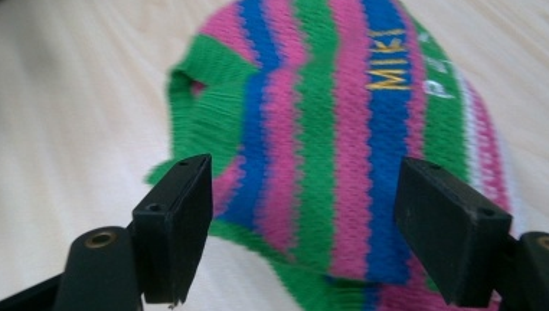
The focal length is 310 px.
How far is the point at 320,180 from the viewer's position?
0.412ft

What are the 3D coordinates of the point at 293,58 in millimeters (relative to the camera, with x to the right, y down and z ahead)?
(9, -48, 154)

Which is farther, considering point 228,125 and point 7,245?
point 7,245

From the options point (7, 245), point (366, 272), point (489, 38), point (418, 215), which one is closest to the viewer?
point (418, 215)

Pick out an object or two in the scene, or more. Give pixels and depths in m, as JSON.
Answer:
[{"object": "striped knit hat", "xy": [343, 146], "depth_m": 0.126}]

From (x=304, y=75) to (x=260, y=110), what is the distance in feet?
0.081

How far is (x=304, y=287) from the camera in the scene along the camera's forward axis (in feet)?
0.473

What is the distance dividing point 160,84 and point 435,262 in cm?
17.7

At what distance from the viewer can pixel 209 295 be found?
0.505ft

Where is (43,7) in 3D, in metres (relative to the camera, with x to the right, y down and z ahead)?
(-0.176, -0.113, 0.236)

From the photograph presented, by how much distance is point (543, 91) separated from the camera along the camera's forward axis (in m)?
0.151

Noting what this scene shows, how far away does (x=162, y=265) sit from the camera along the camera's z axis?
0.223 feet

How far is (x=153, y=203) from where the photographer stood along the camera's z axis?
70mm

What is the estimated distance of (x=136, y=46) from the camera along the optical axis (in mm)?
207

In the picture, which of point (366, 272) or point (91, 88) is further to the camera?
point (91, 88)

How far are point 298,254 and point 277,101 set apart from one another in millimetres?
63

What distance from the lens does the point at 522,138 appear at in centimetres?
14.7

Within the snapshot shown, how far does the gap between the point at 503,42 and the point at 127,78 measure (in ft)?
0.715
